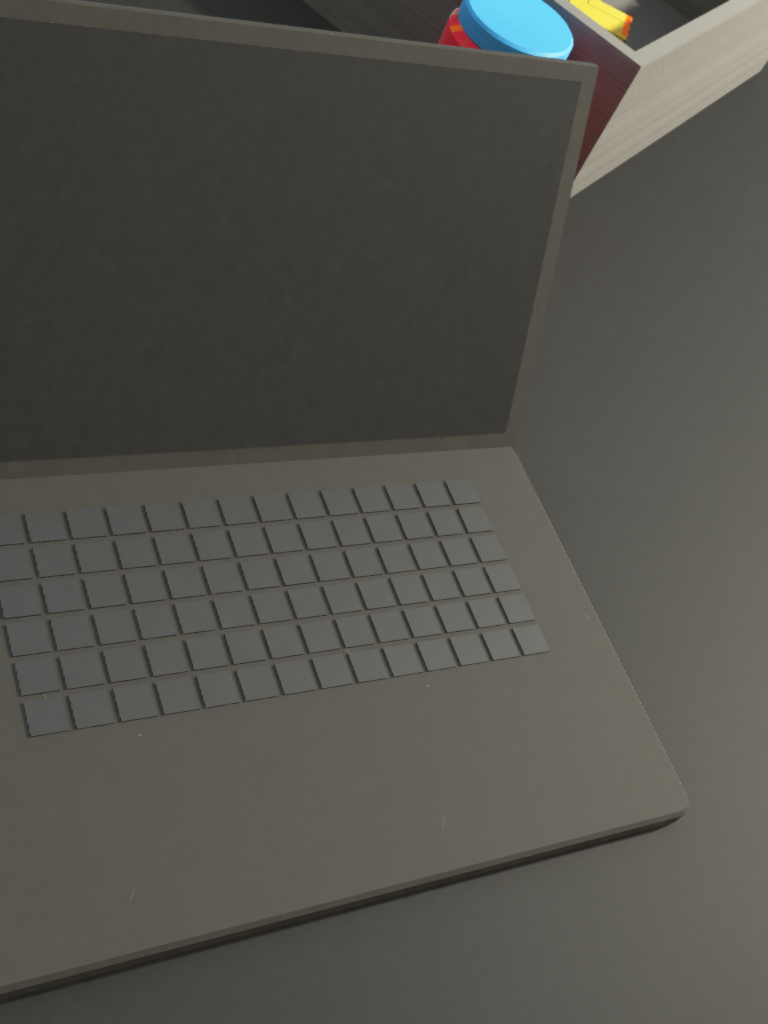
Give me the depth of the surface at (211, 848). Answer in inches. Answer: 19.8 inches.
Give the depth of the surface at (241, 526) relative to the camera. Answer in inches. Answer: 24.0 inches.
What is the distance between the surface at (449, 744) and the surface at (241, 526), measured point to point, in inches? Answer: 5.8 inches.
